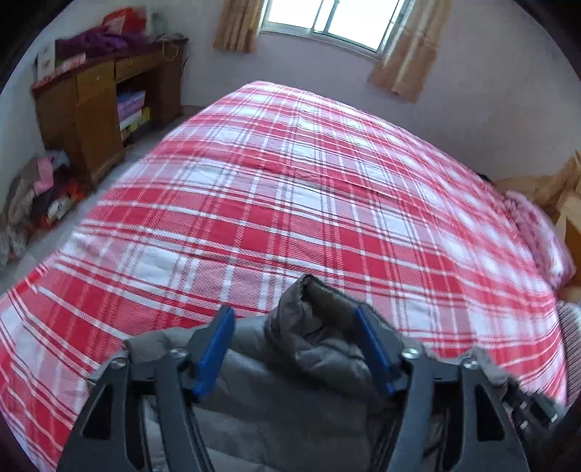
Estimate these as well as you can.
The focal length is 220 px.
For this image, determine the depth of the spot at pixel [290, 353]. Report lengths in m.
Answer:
Looks like 0.155 m.
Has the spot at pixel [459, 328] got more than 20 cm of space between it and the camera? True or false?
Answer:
True
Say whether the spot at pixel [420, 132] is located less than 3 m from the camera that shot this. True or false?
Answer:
True
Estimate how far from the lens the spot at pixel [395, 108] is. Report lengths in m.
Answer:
Estimated at 1.366 m.
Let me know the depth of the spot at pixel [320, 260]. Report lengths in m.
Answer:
Maybe 0.273 m.
